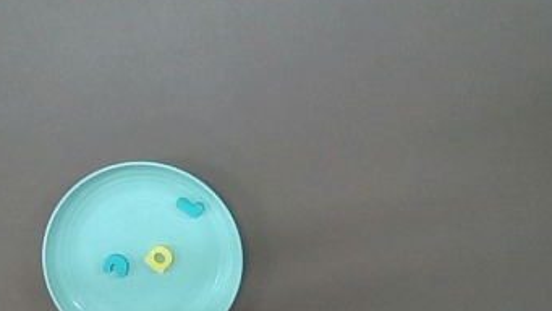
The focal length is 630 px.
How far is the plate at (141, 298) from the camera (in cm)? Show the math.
Real size ≈ 19.8 cm
Edge pixels: (42, 258), (242, 258)
Size in pixels = 242 - 42 = 200 px
Depth = focal length · real size / size in pixels = 630 · 19.8 / 200 = 62.4 cm
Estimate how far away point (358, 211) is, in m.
0.63
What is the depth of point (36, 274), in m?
0.65
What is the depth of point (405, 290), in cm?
65.0
